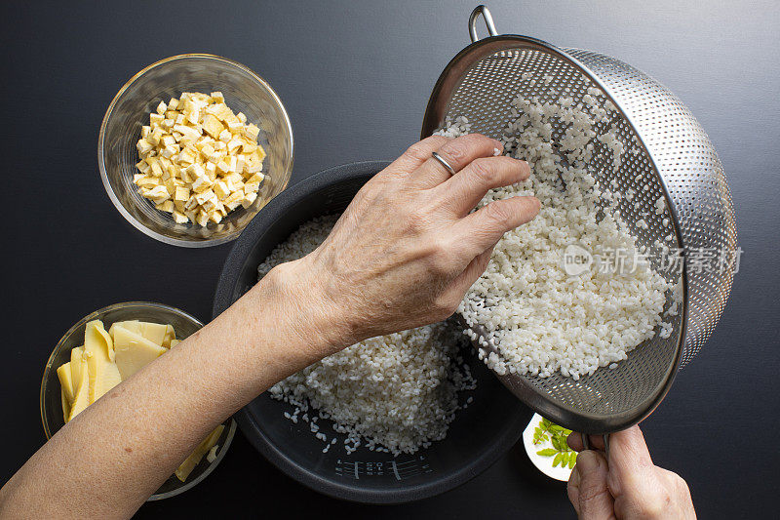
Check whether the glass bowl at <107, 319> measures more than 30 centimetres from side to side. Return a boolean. False
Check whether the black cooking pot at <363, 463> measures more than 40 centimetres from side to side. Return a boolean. False
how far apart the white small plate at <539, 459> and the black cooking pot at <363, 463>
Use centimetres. 14.1 centimetres
